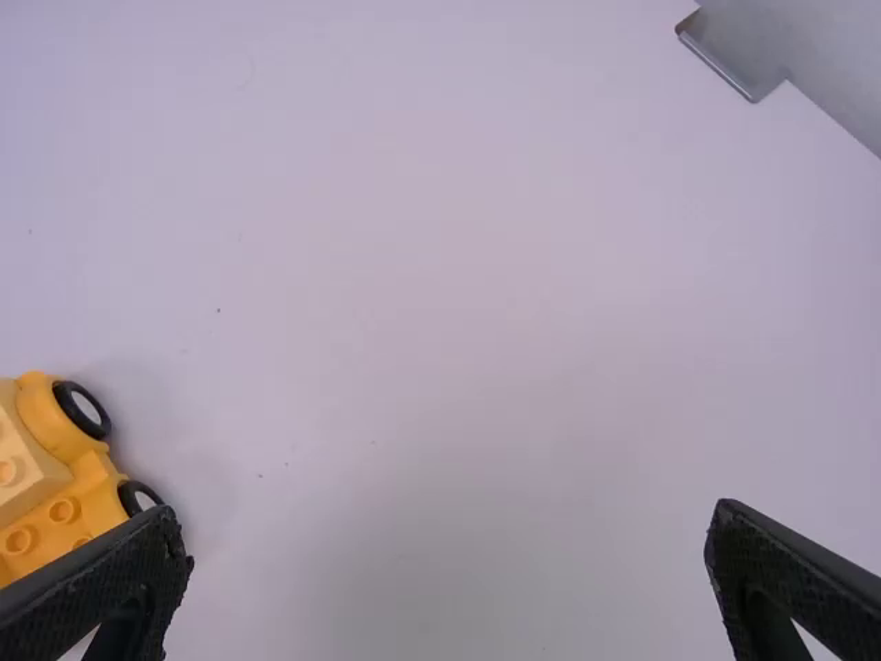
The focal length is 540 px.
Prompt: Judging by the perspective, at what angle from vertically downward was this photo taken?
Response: 18 deg.

